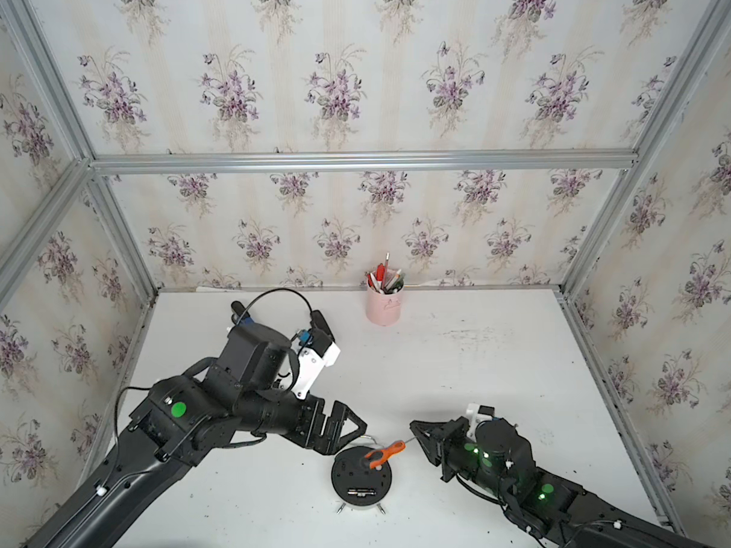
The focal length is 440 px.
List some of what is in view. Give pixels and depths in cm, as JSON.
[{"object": "pink pen cup", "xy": [384, 300], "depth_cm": 108.5}, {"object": "red pen in cup", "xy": [381, 268], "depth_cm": 109.6}]
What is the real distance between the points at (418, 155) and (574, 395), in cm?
66.0
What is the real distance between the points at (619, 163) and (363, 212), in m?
0.576
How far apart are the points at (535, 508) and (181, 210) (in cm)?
97.2
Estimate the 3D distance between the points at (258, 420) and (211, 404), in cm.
9.1
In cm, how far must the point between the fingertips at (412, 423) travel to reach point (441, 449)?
10.2
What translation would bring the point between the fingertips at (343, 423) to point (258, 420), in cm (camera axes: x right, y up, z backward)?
-9.8, 2.9, 12.4
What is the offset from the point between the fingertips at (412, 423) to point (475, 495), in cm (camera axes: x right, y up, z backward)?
7.3, -7.9, 13.4
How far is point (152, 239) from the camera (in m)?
1.139
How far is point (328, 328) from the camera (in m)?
1.101
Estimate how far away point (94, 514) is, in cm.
39.4
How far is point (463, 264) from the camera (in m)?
1.228
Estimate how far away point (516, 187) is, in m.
1.058
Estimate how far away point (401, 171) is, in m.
1.026
